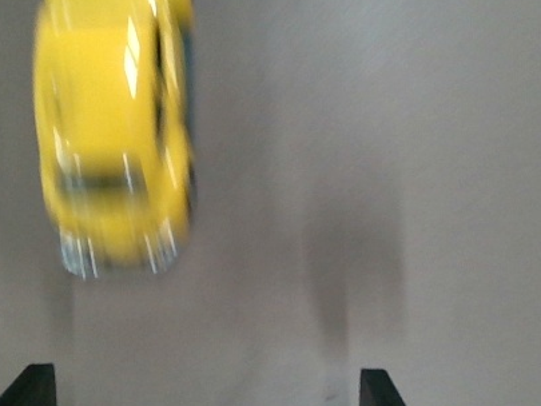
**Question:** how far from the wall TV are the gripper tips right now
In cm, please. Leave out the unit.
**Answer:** Not visible

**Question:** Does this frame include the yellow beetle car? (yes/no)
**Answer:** Yes

